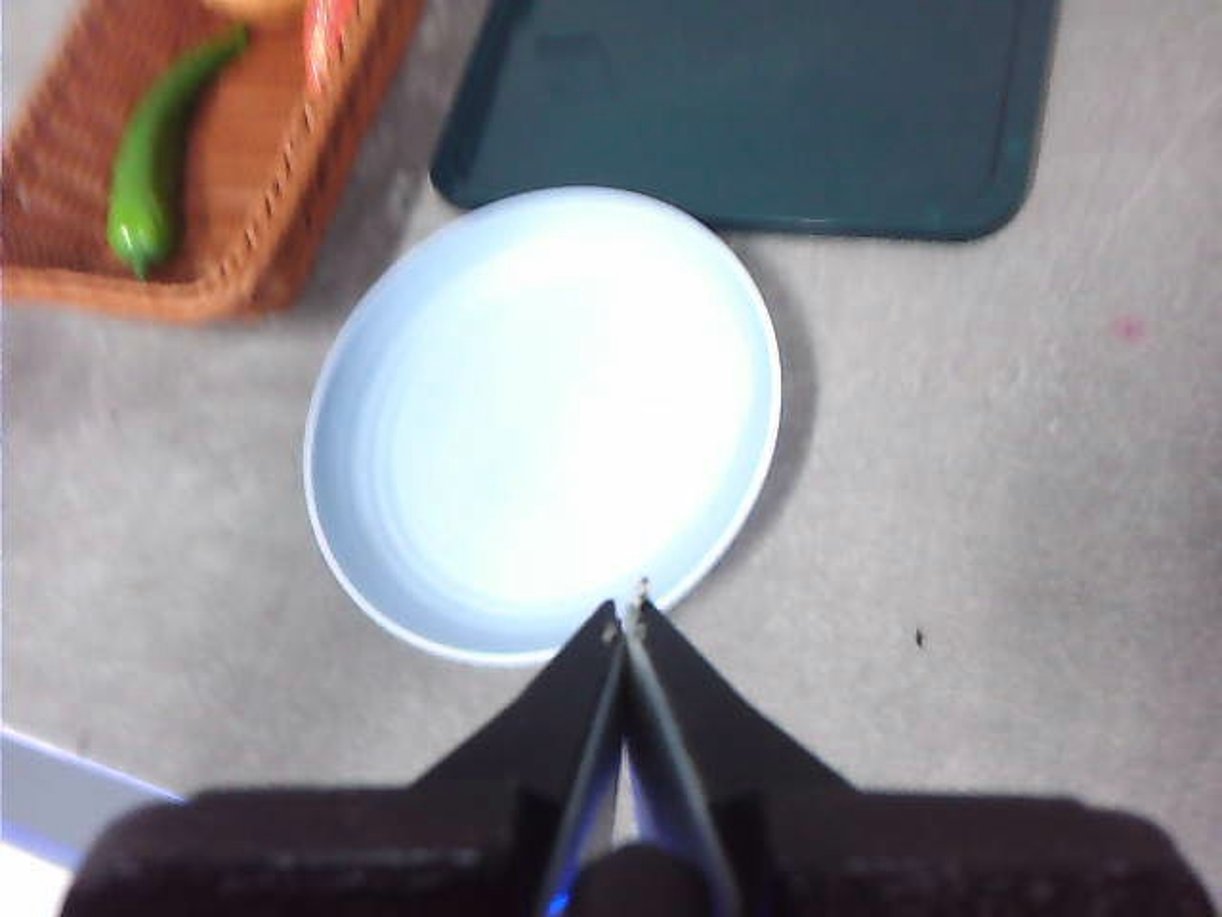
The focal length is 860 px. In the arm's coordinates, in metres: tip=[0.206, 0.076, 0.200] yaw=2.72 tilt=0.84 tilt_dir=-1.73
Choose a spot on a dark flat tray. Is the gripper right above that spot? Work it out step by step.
Dark flat tray: pixel (764, 106)
Spot straight below the gripper: (774, 775)
Error right in the picture: about 0.015 m
Error up in the picture: about 0.273 m
Picture right, in the arm's axes = (cos(yaw), sin(yaw)) = (cos(2.72), sin(2.72)) = (-0.912, 0.409)
Picture up, in the arm's axes = (-sin(yaw), cos(yaw)) = (-0.409, -0.912)
Move = error right * picture right + error up * picture up = 0.015 * (-0.912, 0.409) + 0.273 * (-0.409, -0.912) = (-0.125, -0.243) m
Target = tip + move = (0.206, 0.076) + (-0.125, -0.243) = (0.081, -0.167) m
Length of the move = sqrt((-0.125)^2 + (-0.243)^2) = 0.273 m
Lined up (within 0.02 m)? 0.273 >= 0.02, so no
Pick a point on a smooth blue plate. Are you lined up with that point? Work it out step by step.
Smooth blue plate: pixel (537, 423)
Spot straight below the gripper: (774, 775)
Error right in the picture: about -0.090 m
Error up in the picture: about 0.139 m
Picture right, in the arm's axes = (cos(yaw), sin(yaw)) = (cos(2.72), sin(2.72)) = (-0.912, 0.409)
Picture up, in the arm's axes = (-sin(yaw), cos(yaw)) = (-0.409, -0.912)
Move = error right * picture right + error up * picture up = -0.090 * (-0.912, 0.409) + 0.139 * (-0.409, -0.912) = (0.025, -0.164) m
Target = tip + move = (0.206, 0.076) + (0.025, -0.164) = (0.231, -0.088) m
Length of the move = sqrt(0.025^2 + (-0.164)^2) = 0.166 m
Lined up (within 0.02 m)? 0.166 >= 0.02, so no
